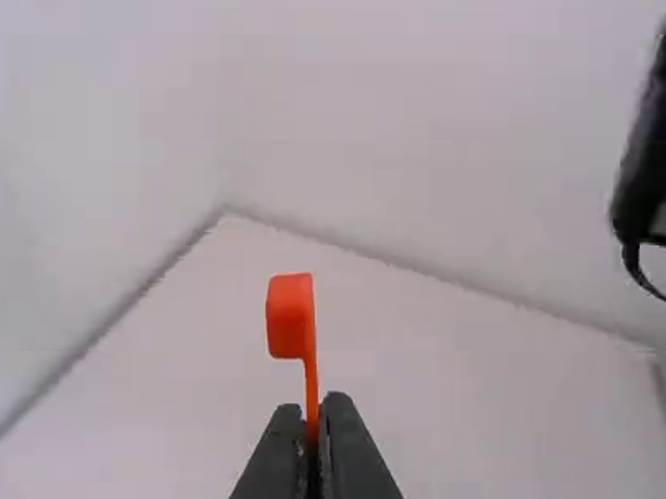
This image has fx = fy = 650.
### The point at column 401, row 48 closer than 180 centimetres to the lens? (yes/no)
yes

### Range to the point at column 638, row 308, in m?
~0.957 metres

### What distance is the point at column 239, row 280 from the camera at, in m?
~0.907 metres

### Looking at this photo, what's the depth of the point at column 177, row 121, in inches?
~32.1 inches

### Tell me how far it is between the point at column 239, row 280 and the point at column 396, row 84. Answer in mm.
~356 millimetres

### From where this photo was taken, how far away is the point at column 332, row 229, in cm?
~104.5 centimetres

